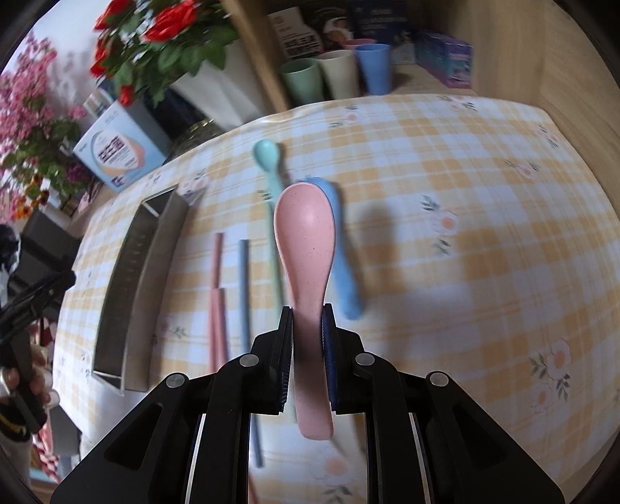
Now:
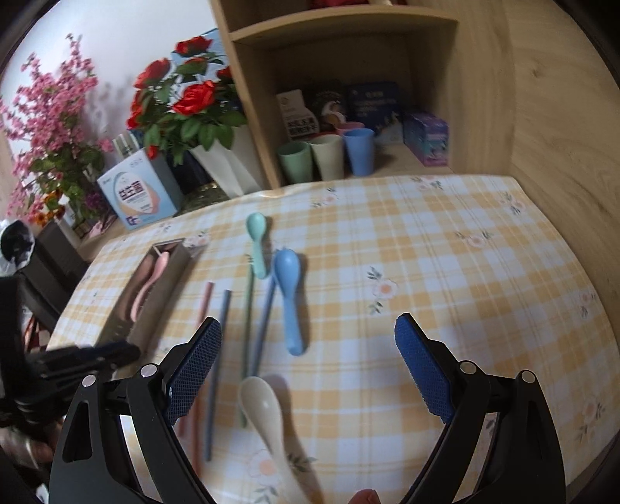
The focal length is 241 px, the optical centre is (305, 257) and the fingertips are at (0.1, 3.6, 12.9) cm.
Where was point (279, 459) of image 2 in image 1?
[351, 453]
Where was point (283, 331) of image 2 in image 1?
[334, 288]
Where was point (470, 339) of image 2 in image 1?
[541, 286]
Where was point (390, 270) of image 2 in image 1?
[446, 199]
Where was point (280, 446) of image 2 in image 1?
[351, 437]
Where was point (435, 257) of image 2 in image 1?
[491, 186]
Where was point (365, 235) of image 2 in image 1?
[406, 157]
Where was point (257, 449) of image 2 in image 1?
[321, 447]
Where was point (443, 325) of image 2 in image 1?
[515, 269]
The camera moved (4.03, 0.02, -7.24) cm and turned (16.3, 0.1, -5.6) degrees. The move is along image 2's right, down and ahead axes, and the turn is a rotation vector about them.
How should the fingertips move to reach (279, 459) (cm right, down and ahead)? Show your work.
Same point in image 1: (351, 453)
Lens distortion: too large to triangulate
Estimated depth ≈ 14.5 cm
Right of the camera ≈ -2.2 cm
Down from the camera ≈ 16.6 cm
Offset = (right, down, depth) - fingertips = (-2.2, 16.6, 14.5) - (0.1, 3.6, 12.9) = (-2.3, 13.0, 1.6) cm
Is that point where the fingertips would close? no
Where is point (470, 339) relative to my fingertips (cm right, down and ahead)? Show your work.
Same point in image 1: (541, 286)
Lens distortion: too large to triangulate
Estimated depth ≈ 19.5 cm
Right of the camera ≈ 17.0 cm
Down from the camera ≈ 8.5 cm
Offset = (right, down, depth) - fingertips = (17.0, 8.5, 19.5) - (0.1, 3.6, 12.9) = (16.9, 4.9, 6.6) cm
Is that point where the fingertips would close? no
